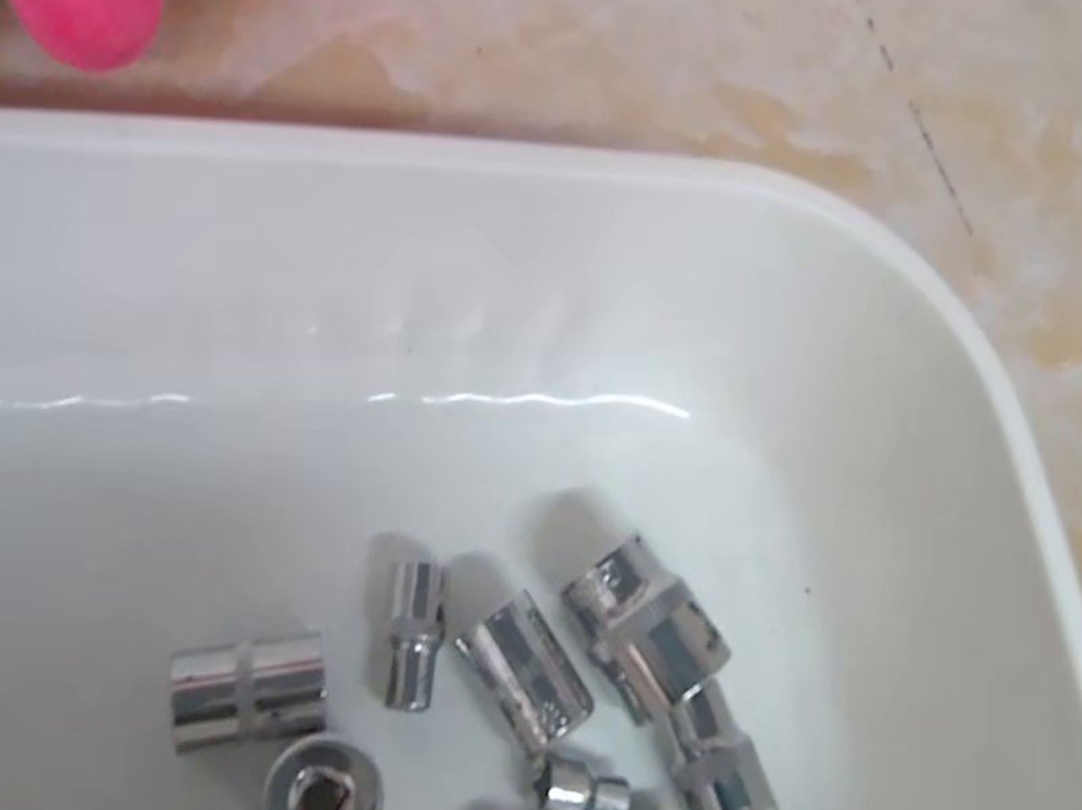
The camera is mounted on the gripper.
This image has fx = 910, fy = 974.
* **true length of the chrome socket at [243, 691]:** 1.1 inches
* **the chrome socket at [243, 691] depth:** 6.4 inches
